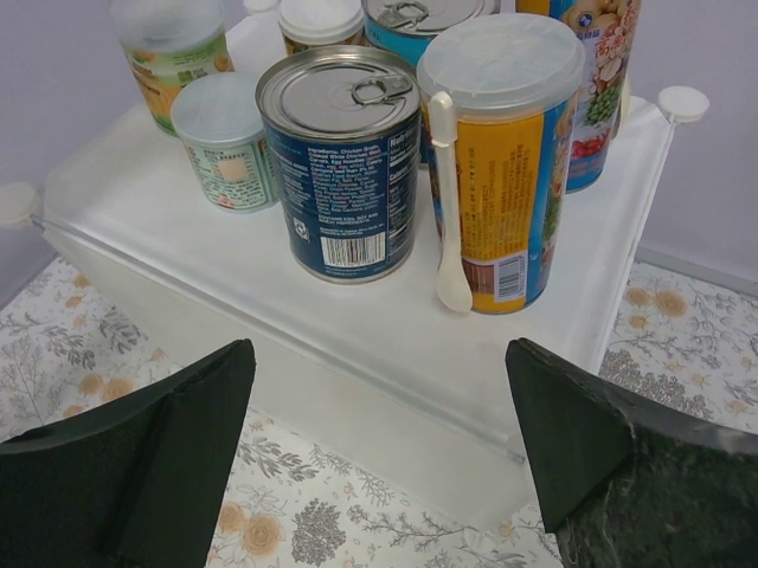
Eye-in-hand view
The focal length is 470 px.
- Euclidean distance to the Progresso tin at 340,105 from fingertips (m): 0.14
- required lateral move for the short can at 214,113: left
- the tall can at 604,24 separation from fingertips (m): 0.21
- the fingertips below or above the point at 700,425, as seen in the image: above
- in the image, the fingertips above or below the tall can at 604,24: below
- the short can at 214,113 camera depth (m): 0.29
